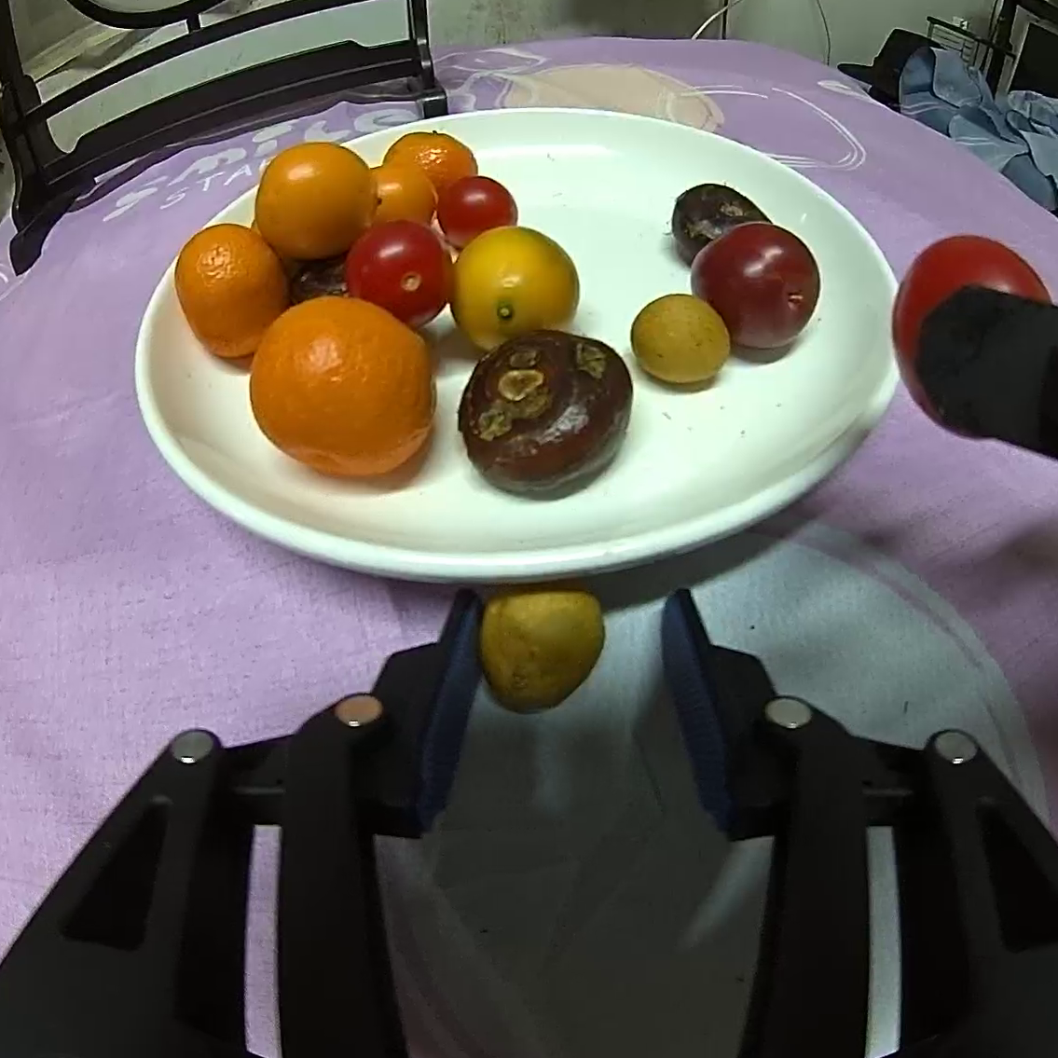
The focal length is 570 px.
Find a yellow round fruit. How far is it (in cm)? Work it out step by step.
Pixel: (512, 276)
Edges: (451, 302), (573, 264)
Apparent span = √((573 - 451)² + (302 - 264)²) = 128 px
Actual span ≈ 3.5 cm
Distance from the camera = focal length · actual span / apparent span = 570 · 3.5 / 128 = 15.6 cm
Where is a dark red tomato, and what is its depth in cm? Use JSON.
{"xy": [397, 267], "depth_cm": 13.2}
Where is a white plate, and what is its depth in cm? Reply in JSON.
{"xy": [708, 460], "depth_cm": 14.5}
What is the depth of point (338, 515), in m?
0.124
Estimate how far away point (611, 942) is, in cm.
8.1
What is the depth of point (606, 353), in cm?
13.5
